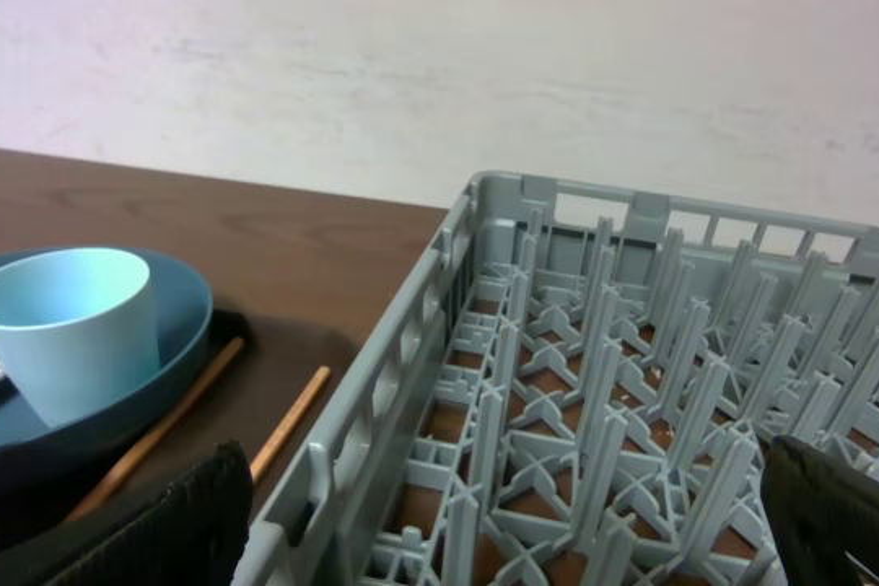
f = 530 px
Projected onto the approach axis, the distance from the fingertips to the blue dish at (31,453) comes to 4.3 inches.
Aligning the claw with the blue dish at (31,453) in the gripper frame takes 8.2 inches left and 3.6 inches down.
